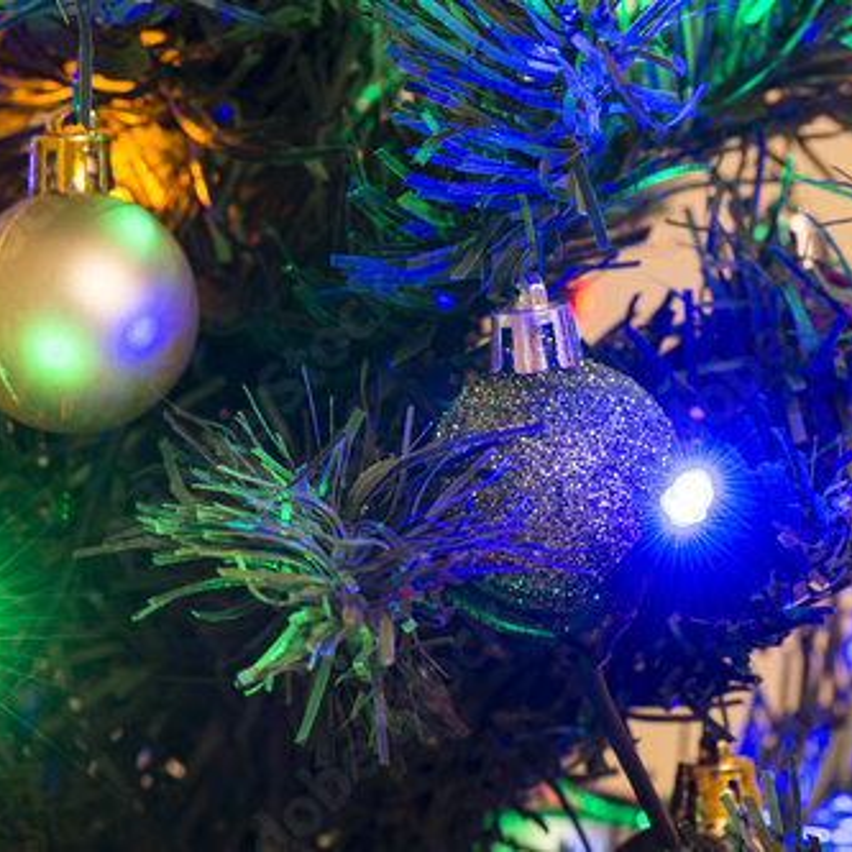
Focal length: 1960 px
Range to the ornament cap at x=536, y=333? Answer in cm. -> Estimated at 31.3cm.
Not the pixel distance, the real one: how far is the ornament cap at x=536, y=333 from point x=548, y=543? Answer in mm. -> I'd say 34mm.
